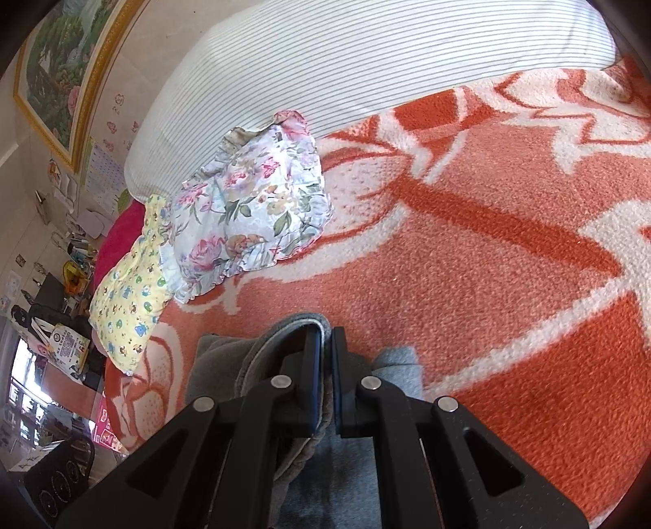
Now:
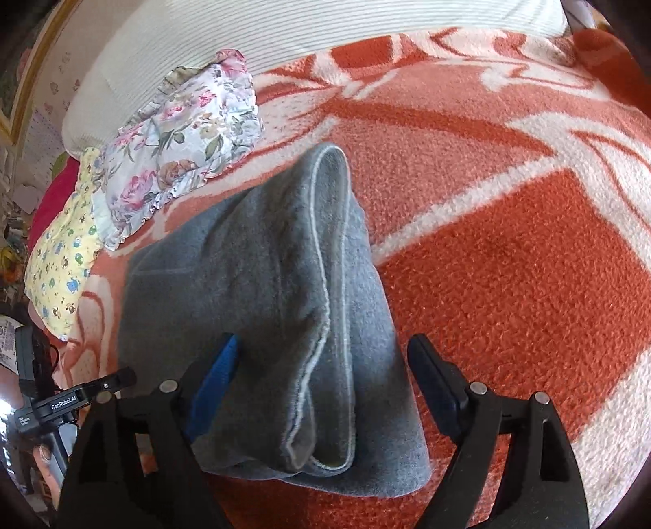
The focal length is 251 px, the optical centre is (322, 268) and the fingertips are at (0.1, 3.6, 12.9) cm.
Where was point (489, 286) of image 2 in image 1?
[516, 443]
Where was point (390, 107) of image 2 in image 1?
[462, 202]
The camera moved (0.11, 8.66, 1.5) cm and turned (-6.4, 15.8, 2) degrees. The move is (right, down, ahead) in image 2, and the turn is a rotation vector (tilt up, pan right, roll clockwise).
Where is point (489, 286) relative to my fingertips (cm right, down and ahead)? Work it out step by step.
Match in image 1: (516, 443)
Lens distortion: too large to triangulate
Depth by eye ≈ 12.4 cm
Right of the camera ≈ 9.8 cm
Down from the camera ≈ 1.1 cm
From the fingertips = (right, down, depth) - fingertips = (9.8, 1.1, 12.4) - (0.1, 3.6, 12.9) = (9.7, -2.5, -0.5) cm
Between the fingers? no
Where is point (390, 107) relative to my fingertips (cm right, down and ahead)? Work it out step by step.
Match in image 1: (462, 202)
Lens distortion: too large to triangulate
Depth by eye ≈ 24.7 cm
Right of the camera ≈ 8.1 cm
Down from the camera ≈ -19.2 cm
From the fingertips = (right, down, depth) - fingertips = (8.1, -19.2, 24.7) - (0.1, 3.6, 12.9) = (8.0, -22.8, 11.8) cm
Between the fingers? no
